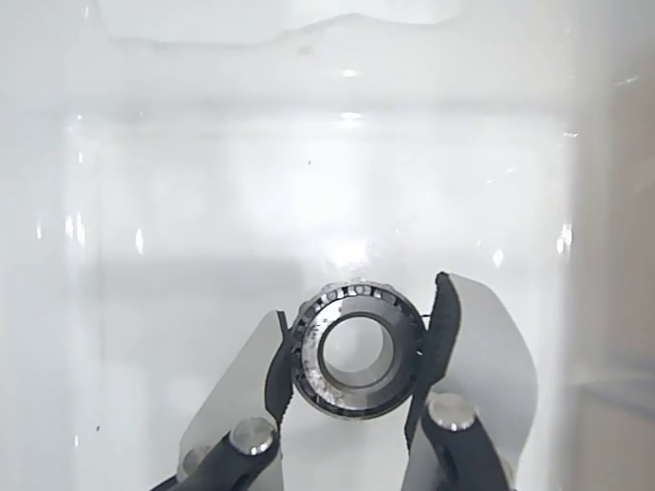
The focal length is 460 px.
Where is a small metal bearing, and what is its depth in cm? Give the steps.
Location: (364, 393)
Edge pixels: (343, 417), (367, 282)
Apparent span = √((367 − 343)² + (417 − 282)²) = 137 px
Actual span ≈ 3.7 cm
Distance from the camera = focal length × actual span / apparent span = 460 × 3.7 / 137 = 12.4 cm
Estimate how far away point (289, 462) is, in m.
0.156
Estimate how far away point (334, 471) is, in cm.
15.8
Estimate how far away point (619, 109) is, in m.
0.135
